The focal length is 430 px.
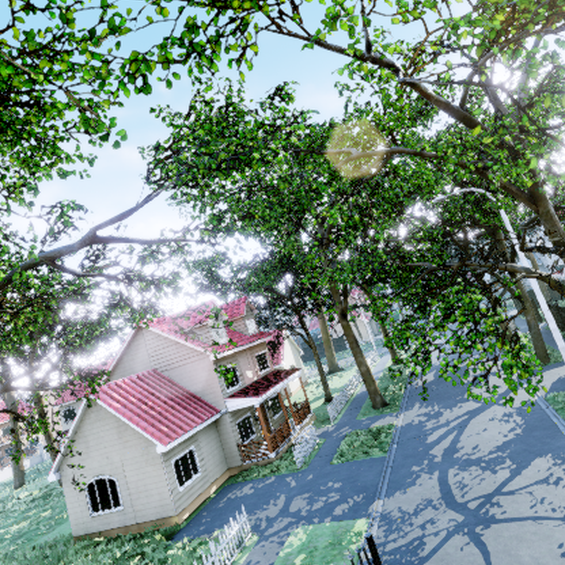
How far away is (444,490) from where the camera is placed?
15420mm

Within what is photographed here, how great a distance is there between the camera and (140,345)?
26.6 metres

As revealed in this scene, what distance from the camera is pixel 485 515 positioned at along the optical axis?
43.3 feet

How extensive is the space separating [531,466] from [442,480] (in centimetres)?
296

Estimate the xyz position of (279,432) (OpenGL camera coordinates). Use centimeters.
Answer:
(-21, -834, -2567)

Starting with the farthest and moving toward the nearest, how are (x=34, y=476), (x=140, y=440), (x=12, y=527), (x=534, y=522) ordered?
1. (x=34, y=476)
2. (x=12, y=527)
3. (x=140, y=440)
4. (x=534, y=522)

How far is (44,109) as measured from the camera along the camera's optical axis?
10627 mm

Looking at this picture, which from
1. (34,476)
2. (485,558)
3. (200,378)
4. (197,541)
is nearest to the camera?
(485,558)

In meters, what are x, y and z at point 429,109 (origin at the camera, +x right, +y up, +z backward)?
(9.49, 11.25, -27.10)

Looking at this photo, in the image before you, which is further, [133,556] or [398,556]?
[133,556]

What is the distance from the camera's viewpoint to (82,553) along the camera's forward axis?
66.9 ft

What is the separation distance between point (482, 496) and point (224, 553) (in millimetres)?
8347

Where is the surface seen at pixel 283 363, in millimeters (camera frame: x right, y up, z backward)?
(38, -7728, -44020)

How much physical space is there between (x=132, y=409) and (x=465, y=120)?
61.8 feet

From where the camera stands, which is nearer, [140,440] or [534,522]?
[534,522]

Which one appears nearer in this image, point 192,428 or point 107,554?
point 107,554

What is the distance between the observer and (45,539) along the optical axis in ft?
78.7

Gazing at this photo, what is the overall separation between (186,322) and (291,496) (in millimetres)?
11361

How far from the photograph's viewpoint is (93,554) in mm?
18675

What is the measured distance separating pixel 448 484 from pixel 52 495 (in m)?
32.1

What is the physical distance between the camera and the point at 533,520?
12.2 metres

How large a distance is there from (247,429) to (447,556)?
1567 centimetres

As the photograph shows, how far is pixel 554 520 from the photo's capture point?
39.1ft
